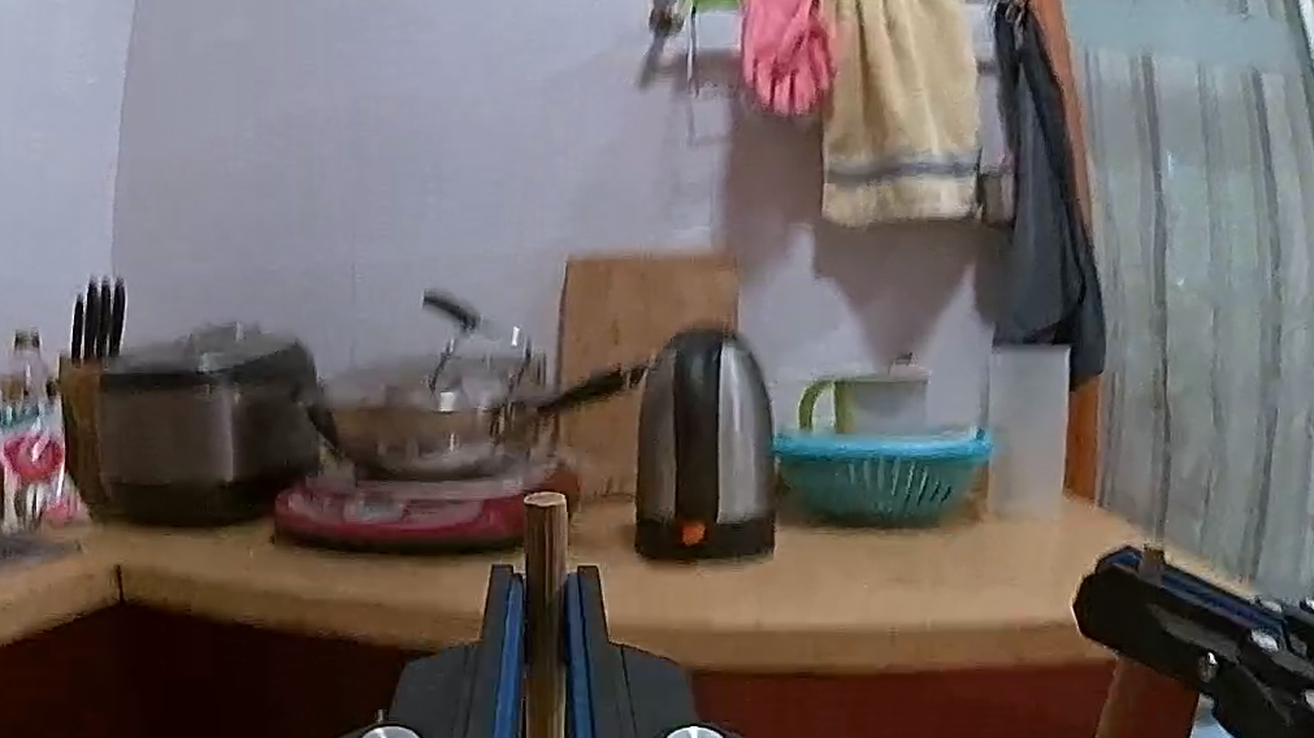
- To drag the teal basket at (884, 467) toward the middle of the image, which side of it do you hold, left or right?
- left
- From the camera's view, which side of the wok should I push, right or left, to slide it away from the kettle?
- right
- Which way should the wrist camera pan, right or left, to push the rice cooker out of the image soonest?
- right
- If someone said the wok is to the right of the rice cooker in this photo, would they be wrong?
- no
